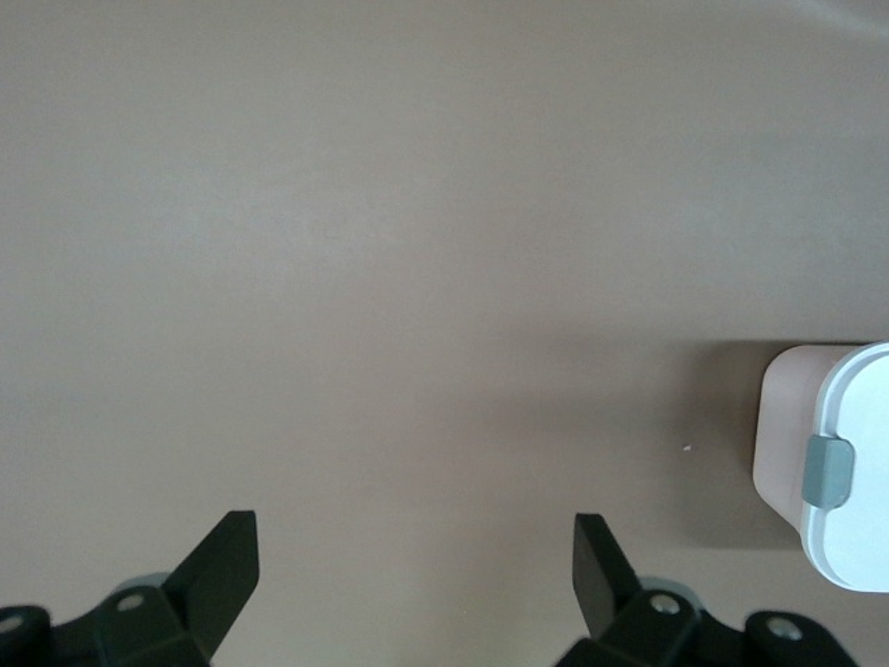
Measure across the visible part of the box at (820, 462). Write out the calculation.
Physical size ≈ 21.8 cm
Edges: (820, 346), (820, 571)
Size in pixels = 571 - 346 = 225 px
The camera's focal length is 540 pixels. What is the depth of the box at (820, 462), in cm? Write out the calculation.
Distance = focal length · physical size / size in pixels = 540 · 21.8 / 225 = 52.3 cm
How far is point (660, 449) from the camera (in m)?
0.642
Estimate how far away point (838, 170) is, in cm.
60.3
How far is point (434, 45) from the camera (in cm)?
58.1
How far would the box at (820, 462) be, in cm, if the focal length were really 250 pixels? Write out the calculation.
Distance = focal length · physical size / size in pixels = 250 · 21.8 / 225 = 24.2 cm
